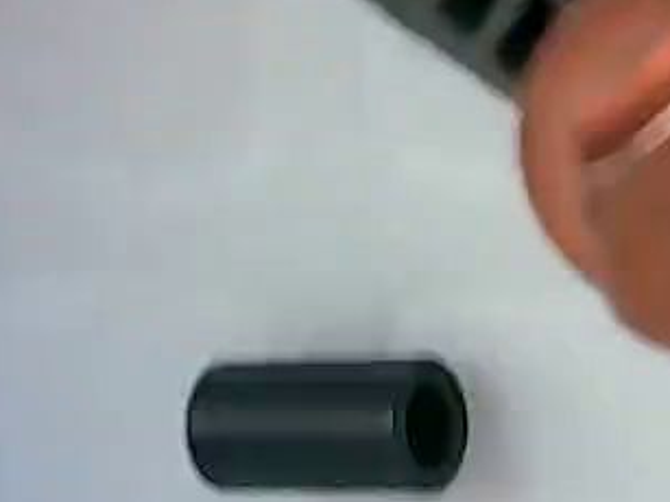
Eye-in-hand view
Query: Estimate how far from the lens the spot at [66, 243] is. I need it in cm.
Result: About 26.2 cm from the camera.
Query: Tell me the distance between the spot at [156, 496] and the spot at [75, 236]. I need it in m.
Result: Around 0.070 m.
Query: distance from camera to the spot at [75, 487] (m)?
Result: 0.238 m or so.
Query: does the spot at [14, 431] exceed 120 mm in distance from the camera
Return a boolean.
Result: True
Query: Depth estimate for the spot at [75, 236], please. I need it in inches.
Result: 10.4 in, roughly.
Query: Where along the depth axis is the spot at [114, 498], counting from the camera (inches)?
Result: 9.4 in, roughly.
